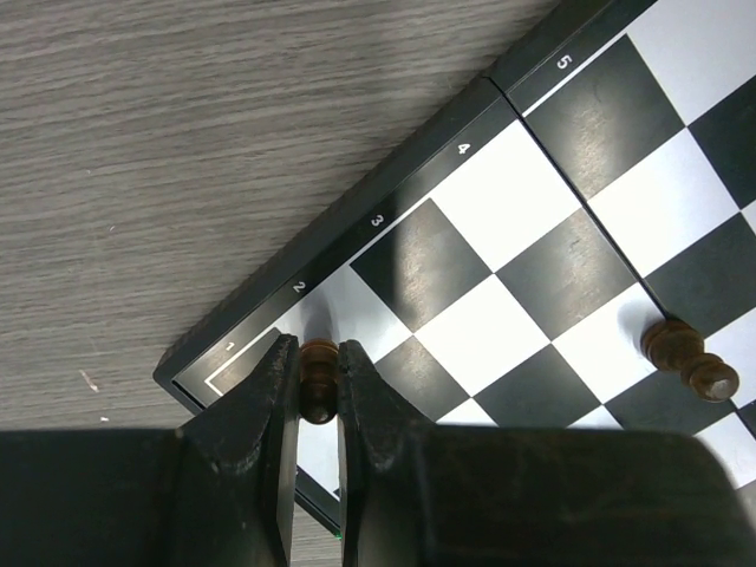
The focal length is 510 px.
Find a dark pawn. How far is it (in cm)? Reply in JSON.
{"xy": [676, 353], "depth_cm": 15.4}
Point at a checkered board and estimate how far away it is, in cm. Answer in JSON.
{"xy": [597, 203], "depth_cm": 14.7}
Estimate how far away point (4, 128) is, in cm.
16.1
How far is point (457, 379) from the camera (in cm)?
17.0
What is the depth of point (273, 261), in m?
0.164
